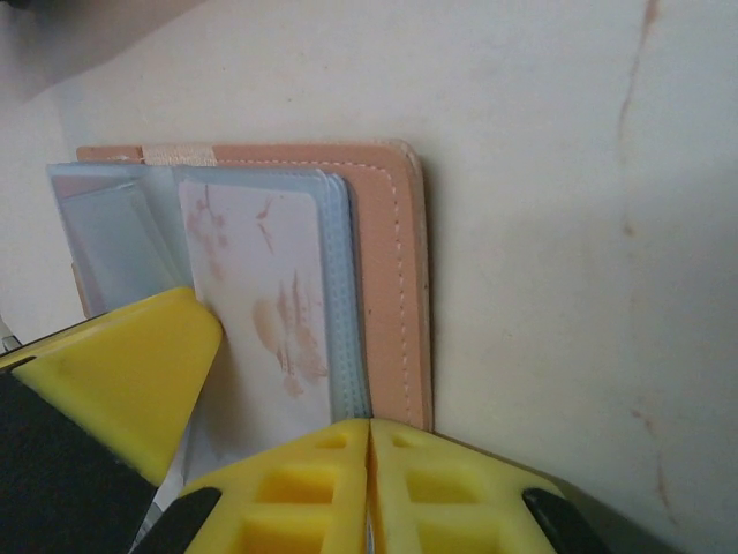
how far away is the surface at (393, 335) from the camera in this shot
Estimated at 3.1 inches.
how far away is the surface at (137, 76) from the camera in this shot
Estimated at 5.2 inches.
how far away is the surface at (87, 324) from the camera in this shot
Estimated at 3.9 inches.
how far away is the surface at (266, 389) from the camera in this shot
Estimated at 4.2 inches.
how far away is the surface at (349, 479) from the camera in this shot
Estimated at 2.6 inches.
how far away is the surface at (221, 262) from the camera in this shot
Estimated at 4.2 inches.
